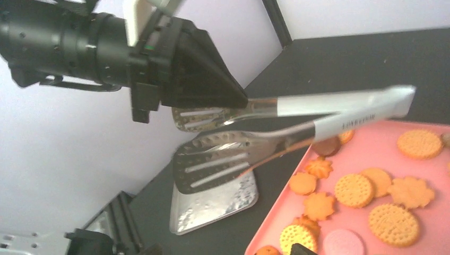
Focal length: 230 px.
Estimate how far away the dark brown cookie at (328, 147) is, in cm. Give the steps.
True size ≈ 4.0 cm
Opposite edges: (315, 152), (340, 143)
Size in the image = √((340 - 315)² + (152 - 143)²) = 27 px
Depth = focal length · true size / size in the image = 230 · 4.0 / 27 = 34.1 cm
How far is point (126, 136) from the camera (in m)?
0.615
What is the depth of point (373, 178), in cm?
30.8
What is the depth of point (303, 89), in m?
0.546
